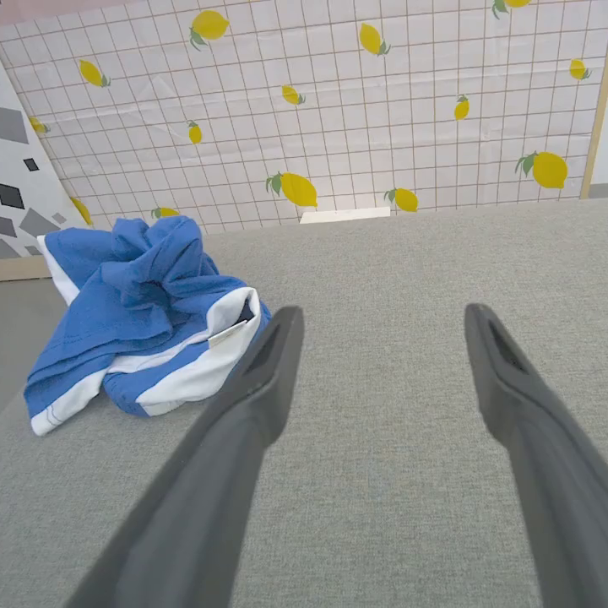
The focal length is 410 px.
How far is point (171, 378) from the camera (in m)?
0.265
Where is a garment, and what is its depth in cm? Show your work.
Pixel: (139, 312)
Opposite edges: (123, 219), (158, 415)
Size in the image = sqrt((158 - 123)^2 + (415 - 219)^2) = 199 px
Physical size ≈ 14.6 cm
Depth = focal length * physical size / size in the image = 410 * 14.6 / 199 = 30.1 cm
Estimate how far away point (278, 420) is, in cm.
8.5
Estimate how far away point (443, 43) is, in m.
0.796
